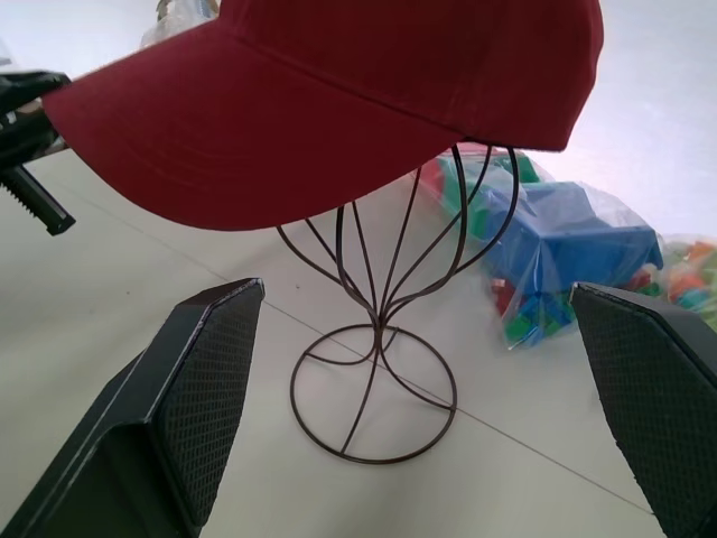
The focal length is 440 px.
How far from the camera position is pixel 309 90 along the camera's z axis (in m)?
0.17

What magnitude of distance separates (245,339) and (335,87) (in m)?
0.11

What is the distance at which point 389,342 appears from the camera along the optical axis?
46.5cm

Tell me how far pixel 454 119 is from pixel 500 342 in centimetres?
35.0

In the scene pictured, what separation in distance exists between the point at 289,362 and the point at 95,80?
0.31m

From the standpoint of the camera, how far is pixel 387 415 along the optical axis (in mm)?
397

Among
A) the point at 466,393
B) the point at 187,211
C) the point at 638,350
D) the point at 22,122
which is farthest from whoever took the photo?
the point at 466,393

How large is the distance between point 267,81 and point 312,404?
0.31 m

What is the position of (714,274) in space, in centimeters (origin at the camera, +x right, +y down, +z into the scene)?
(43.3, 0.7, 52.3)

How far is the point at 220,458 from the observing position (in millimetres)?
76

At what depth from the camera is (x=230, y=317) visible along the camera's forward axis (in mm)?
81

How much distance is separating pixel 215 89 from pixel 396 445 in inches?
12.31

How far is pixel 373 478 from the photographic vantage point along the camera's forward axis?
35.1cm

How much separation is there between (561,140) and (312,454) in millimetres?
305

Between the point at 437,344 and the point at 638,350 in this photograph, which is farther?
the point at 437,344

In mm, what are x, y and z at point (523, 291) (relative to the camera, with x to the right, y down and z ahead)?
(178, 24, 459)

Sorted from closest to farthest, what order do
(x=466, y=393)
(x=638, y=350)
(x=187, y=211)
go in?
(x=638, y=350) → (x=187, y=211) → (x=466, y=393)

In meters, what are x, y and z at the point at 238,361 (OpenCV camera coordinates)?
(-0.022, 0.018, 0.086)

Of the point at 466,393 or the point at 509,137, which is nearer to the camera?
the point at 509,137

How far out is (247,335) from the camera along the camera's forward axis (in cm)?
9.2

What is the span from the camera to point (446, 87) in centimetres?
16.5

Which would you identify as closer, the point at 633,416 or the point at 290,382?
the point at 633,416

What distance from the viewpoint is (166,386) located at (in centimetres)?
6.1
